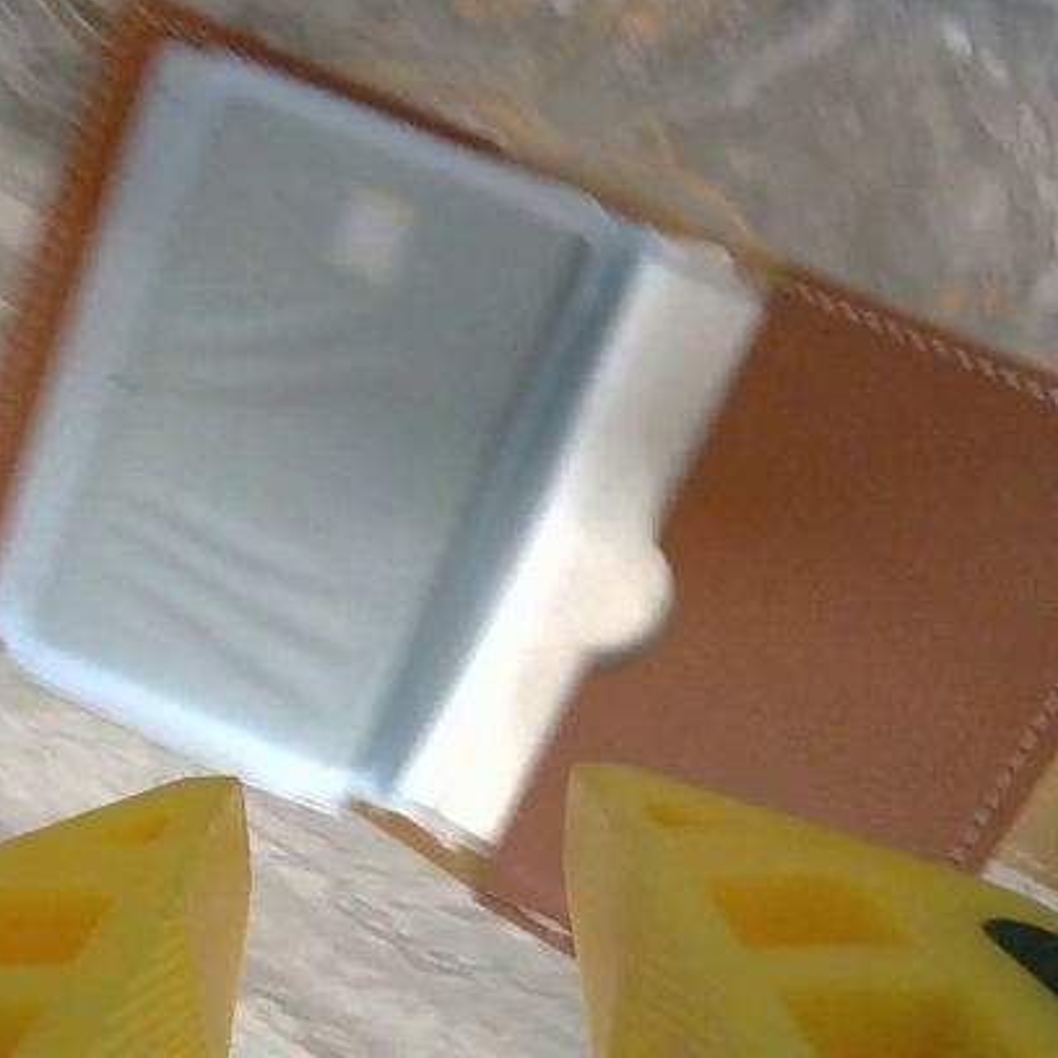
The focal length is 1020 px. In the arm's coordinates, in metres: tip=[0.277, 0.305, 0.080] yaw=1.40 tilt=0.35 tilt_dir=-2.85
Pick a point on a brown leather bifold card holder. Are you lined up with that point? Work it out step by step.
Brown leather bifold card holder: pixel (890, 565)
Where the gripper would land: (465, 635)
Error right in the picture: about 0.057 m
Error up in the picture: about 0.012 m
Picture right, in the arm's axes = (cos(yaw), sin(yaw)) = (cos(1.40), sin(1.40)) = (0.170, 0.985)
Picture up, in the arm's axes = (-sin(yaw), cos(yaw)) = (-0.985, 0.170)
Move = error right * picture right + error up * picture up = 0.057 * (0.170, 0.985) + 0.012 * (-0.985, 0.170) = (-0.002, 0.058) m
Target = tip + move = (0.277, 0.305) + (-0.002, 0.058) = (0.275, 0.363) m
Distance to move = sqrt((-0.002)^2 + 0.058^2) = 0.058 m
Lined up (within 0.02 m)? 0.058 >= 0.02, so no
